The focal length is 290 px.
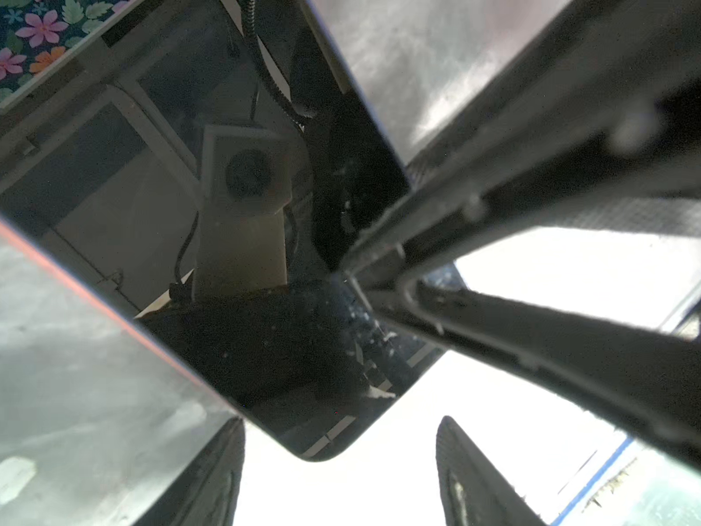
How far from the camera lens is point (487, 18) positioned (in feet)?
0.285

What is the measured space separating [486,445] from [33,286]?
0.591ft

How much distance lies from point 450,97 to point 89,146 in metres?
0.093

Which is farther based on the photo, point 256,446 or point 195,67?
point 256,446

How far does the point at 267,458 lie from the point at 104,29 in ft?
0.384

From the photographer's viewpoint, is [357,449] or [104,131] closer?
[104,131]

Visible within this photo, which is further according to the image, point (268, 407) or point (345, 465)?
point (345, 465)

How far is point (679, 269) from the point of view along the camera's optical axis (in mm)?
168

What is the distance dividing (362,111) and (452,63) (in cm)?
3.2

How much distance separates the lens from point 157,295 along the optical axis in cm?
7.3

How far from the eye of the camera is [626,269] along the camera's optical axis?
0.490 feet

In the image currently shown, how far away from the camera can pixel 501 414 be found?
0.471 ft

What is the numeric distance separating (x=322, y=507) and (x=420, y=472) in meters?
0.046

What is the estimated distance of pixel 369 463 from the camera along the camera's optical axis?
119 millimetres

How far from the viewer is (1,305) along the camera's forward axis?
62 mm

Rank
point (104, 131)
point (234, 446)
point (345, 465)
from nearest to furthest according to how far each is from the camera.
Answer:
point (104, 131) < point (234, 446) < point (345, 465)

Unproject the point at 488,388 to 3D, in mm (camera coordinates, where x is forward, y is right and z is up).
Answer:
(135, 63, -54)

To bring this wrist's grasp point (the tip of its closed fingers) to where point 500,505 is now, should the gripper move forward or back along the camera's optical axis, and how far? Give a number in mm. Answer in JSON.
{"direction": "back", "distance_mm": 34}

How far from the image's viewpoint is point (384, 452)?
12.0cm

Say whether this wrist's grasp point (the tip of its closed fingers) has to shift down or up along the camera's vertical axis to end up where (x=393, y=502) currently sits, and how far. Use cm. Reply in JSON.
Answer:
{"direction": "down", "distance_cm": 4.9}

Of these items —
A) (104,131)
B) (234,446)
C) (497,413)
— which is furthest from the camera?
(497,413)

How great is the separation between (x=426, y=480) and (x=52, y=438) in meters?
0.139

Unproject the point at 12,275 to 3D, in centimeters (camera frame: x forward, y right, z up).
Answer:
(6.1, -7.4, -0.2)

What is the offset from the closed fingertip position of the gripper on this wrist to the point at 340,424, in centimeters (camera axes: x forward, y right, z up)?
(0.7, 0.0, 0.0)

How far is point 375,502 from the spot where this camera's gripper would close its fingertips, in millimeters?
58

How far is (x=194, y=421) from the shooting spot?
0.086m

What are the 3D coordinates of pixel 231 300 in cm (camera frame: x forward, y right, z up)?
(7.8, -3.2, -0.9)
